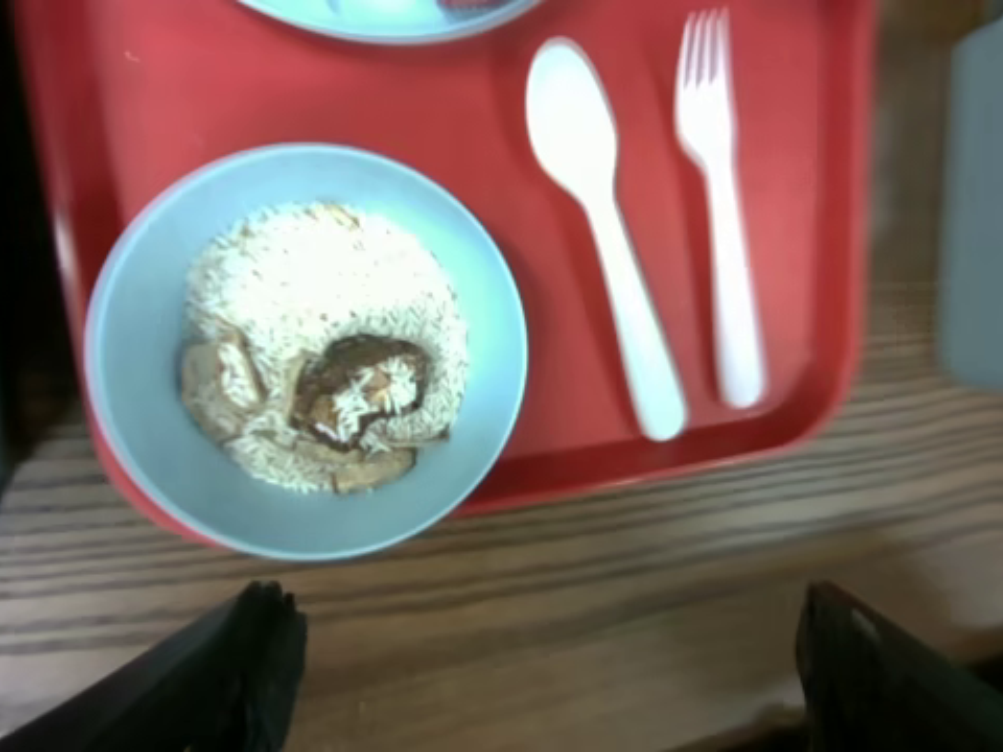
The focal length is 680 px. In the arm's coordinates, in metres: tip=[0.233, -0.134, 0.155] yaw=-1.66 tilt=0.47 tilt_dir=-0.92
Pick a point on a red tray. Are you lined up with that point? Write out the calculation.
Red tray: at (176, 82)
Going straight down, the gripper lands at: (396, 421)
Offset right in the picture ~ -0.063 m
Offset up in the picture ~ 0.107 m
Picture right, in the arm's axes = (cos(yaw), sin(yaw)) = (cos(-1.66), sin(-1.66)) = (-0.089, -0.996)
Picture up, in the arm's axes = (-sin(yaw), cos(yaw)) = (0.996, -0.089)
Move = offset right * picture right + offset up * picture up = -0.063 * (-0.089, -0.996) + 0.107 * (0.996, -0.089) = (0.112, 0.053) m
New position = tip + move = (0.233, -0.134) + (0.112, 0.053) = (0.345, -0.081) m
Distance to move = sqrt(0.112**2 + 0.053**2) = 0.124 m
Lined up (within 0.02 m)? 0.124 >= 0.02, so no
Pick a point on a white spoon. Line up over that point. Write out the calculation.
White spoon: at (571, 122)
Going straight down, the gripper lands at: (396, 421)
Offset right in the picture ~ 0.066 m
Offset up in the picture ~ 0.104 m
Picture right, in the arm's axes = (cos(yaw), sin(yaw)) = (cos(-1.66), sin(-1.66)) = (-0.089, -0.996)
Picture up, in the arm's axes = (-sin(yaw), cos(yaw)) = (0.996, -0.089)
Move = offset right * picture right + offset up * picture up = 0.066 * (-0.089, -0.996) + 0.104 * (0.996, -0.089) = (0.098, -0.075) m
New position = tip + move = (0.233, -0.134) + (0.098, -0.075) = (0.331, -0.209) m
Distance to move = sqrt(0.098**2 + (-0.075)**2) = 0.123 m
Lined up already (within 0.02 m)? 0.123 >= 0.02, so no
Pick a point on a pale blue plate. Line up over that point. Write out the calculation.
Pale blue plate: at (264, 521)
Going straight down, the gripper lands at: (396, 421)
Offset right in the picture ~ -0.042 m
Offset up in the picture ~ -0.027 m
Picture right, in the arm's axes = (cos(yaw), sin(yaw)) = (cos(-1.66), sin(-1.66)) = (-0.089, -0.996)
Picture up, in the arm's axes = (-sin(yaw), cos(yaw)) = (0.996, -0.089)
Move = offset right * picture right + offset up * picture up = -0.042 * (-0.089, -0.996) + (-0.027) * (0.996, -0.089) = (-0.023, 0.044) m
New position = tip + move = (0.233, -0.134) + (-0.023, 0.044) = (0.210, -0.090) m
Distance to move = sqrt((-0.023)**2 + 0.044**2) = 0.050 m
Lined up already (within 0.02 m)? 0.050 >= 0.02, so no
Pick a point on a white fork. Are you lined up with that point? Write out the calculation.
White fork: at (705, 103)
Going straight down, the gripper lands at: (396, 421)
Offset right in the picture ~ 0.124 m
Offset up in the picture ~ 0.118 m
Picture right, in the arm's axes = (cos(yaw), sin(yaw)) = (cos(-1.66), sin(-1.66)) = (-0.089, -0.996)
Picture up, in the arm's axes = (-sin(yaw), cos(yaw)) = (0.996, -0.089)
Move = offset right * picture right + offset up * picture up = 0.124 * (-0.089, -0.996) + 0.118 * (0.996, -0.089) = (0.106, -0.134) m
New position = tip + move = (0.233, -0.134) + (0.106, -0.134) = (0.339, -0.268) m
Distance to move = sqrt(0.106**2 + (-0.134)**2) = 0.171 m
Lined up (within 0.02 m)? 0.171 >= 0.02, so no
